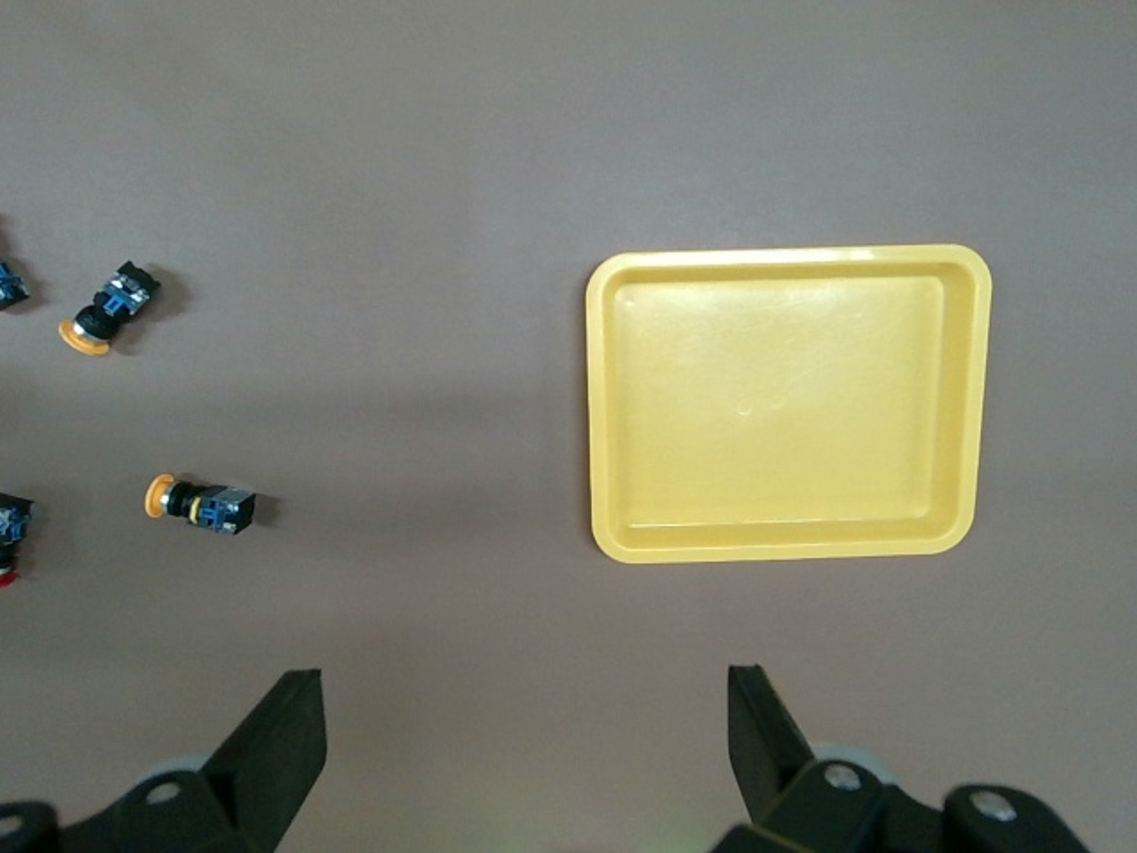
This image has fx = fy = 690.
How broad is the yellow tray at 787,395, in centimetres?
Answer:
33.1
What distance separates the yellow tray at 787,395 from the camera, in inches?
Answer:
23.6
